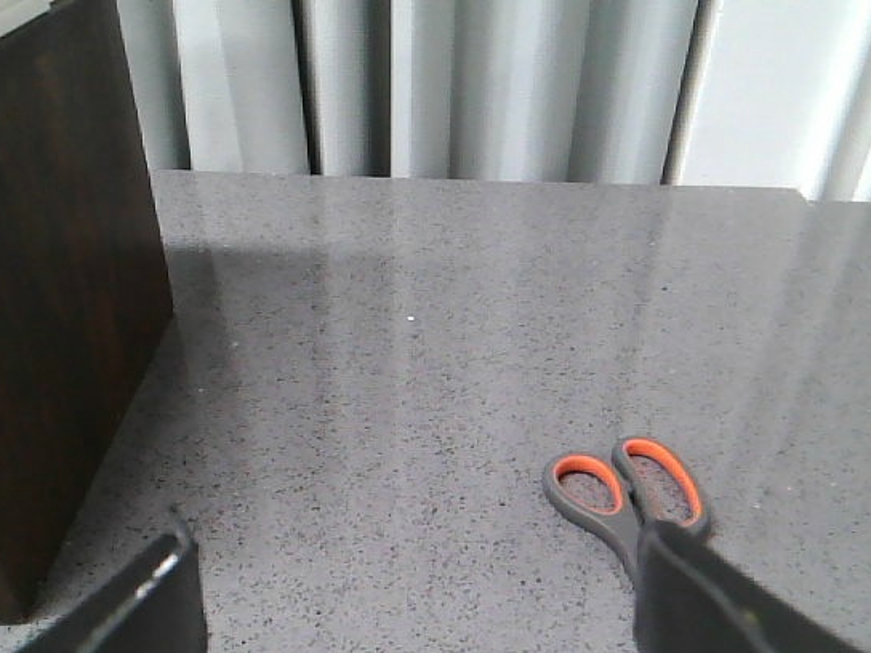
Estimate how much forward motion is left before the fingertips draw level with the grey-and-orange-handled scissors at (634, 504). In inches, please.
Still 9.7 inches.
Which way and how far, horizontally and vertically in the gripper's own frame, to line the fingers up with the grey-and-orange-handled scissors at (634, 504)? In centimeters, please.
Move the gripper 11.0 centimeters to the right and 13.3 centimeters down.
